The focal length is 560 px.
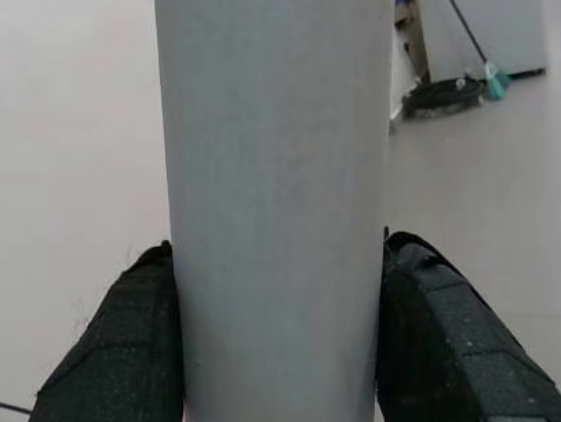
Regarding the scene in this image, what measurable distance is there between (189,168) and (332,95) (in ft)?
0.070

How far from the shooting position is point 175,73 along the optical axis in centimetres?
7.4

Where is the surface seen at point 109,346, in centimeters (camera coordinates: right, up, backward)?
(-2.2, -1.7, -7.0)

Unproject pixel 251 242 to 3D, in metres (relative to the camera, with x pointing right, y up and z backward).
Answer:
(-0.004, -0.004, -0.074)

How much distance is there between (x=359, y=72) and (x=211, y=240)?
0.096 feet

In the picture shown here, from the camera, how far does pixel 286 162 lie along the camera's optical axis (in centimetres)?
7.2

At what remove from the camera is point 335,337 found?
8.1 centimetres

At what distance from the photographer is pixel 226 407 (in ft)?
0.273

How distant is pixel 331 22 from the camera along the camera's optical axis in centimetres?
6.9

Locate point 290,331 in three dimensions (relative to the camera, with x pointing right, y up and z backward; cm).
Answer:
(0.1, -1.7, -7.8)

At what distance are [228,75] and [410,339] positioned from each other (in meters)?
0.044

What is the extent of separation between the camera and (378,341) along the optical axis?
90 millimetres

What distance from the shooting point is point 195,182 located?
76 mm

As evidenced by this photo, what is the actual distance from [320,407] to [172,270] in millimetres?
30

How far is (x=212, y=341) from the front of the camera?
0.263ft

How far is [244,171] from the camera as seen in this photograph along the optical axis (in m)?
0.072

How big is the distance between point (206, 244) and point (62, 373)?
0.025 meters
